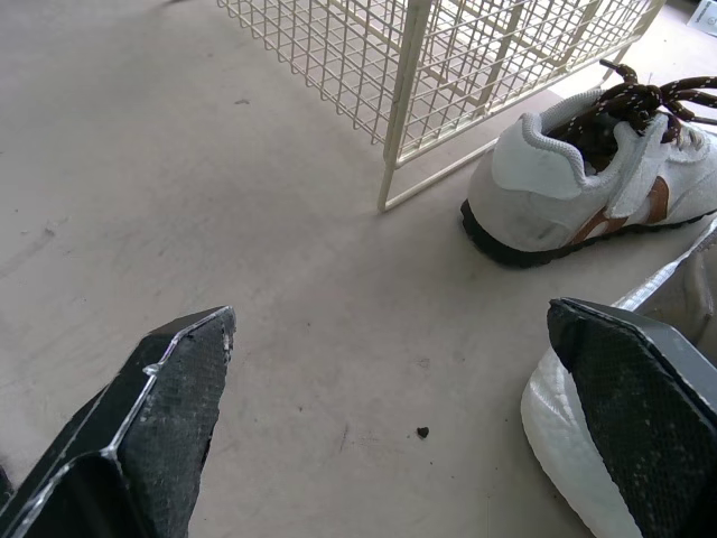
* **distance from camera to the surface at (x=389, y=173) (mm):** 209
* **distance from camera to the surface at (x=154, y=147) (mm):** 224
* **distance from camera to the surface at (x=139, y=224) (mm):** 199
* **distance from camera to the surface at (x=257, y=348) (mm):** 173
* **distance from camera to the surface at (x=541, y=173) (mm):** 185
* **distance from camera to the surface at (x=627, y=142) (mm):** 178
